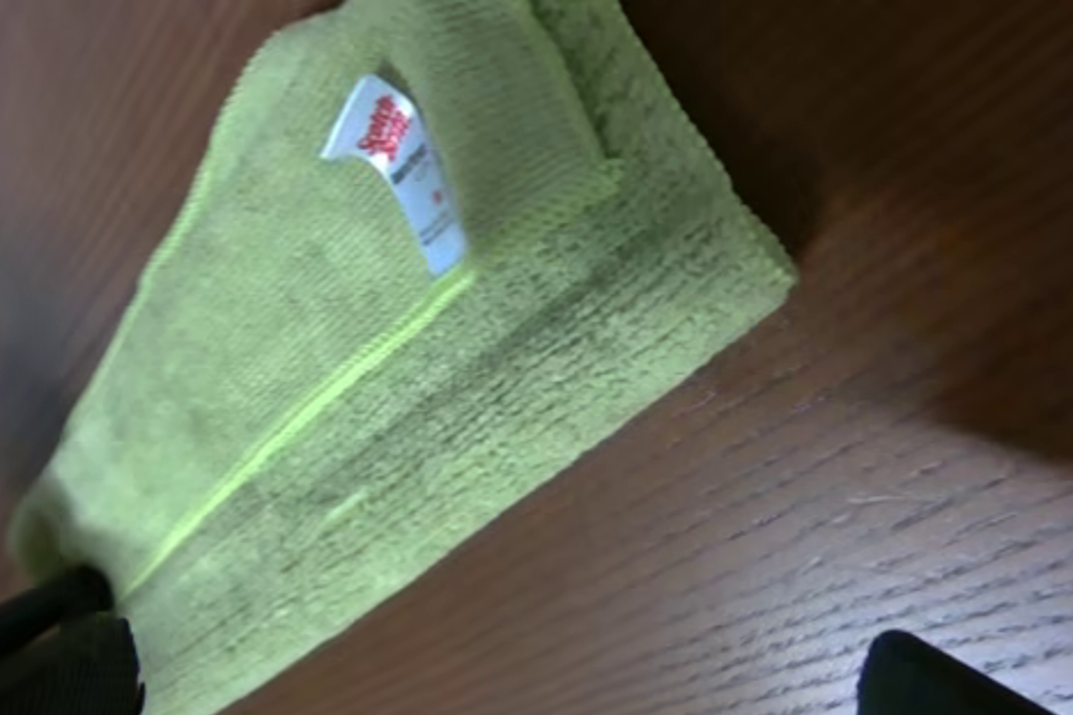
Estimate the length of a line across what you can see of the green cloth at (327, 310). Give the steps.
True size ~ 11.7 cm
Edges: (210, 152), (485, 523)
Apparent size = sqrt((485 - 210)**2 + (523 - 152)**2) = 462 px
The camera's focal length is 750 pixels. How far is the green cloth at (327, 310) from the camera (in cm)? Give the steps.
Distance = focal length * true size / apparent size = 750 * 11.7 / 462 = 19.0 cm
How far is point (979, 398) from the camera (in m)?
0.121
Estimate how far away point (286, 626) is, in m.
0.214
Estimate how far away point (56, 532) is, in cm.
28.7
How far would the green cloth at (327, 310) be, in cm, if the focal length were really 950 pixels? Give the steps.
Distance = focal length * true size / apparent size = 950 * 11.7 / 462 = 24.1 cm
